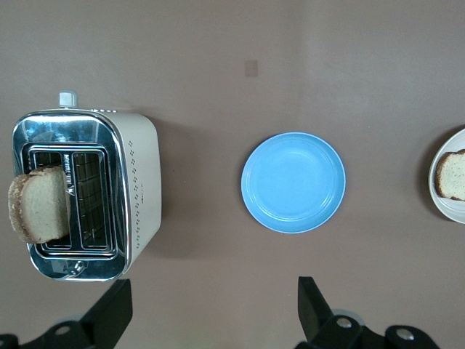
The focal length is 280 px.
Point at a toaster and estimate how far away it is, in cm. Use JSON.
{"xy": [105, 149], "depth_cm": 37.0}
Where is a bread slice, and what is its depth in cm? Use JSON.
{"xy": [38, 196], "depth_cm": 36.1}
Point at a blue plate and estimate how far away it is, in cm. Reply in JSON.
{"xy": [293, 185], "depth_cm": 55.3}
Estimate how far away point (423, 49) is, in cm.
50.4
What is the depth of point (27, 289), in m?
0.621
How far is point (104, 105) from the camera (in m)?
0.537
